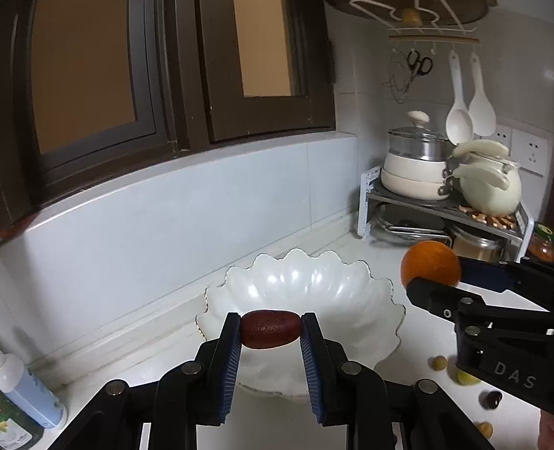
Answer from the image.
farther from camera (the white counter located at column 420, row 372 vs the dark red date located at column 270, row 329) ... the white counter
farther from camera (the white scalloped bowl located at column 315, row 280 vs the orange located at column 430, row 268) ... the white scalloped bowl
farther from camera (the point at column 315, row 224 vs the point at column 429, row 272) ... the point at column 315, row 224
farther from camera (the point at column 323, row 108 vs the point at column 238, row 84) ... the point at column 323, row 108
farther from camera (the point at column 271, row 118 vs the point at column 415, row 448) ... the point at column 271, row 118
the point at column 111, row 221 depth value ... 29 centimetres
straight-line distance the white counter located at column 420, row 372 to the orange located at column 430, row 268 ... 24 centimetres
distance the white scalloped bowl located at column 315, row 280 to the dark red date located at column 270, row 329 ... 34 centimetres
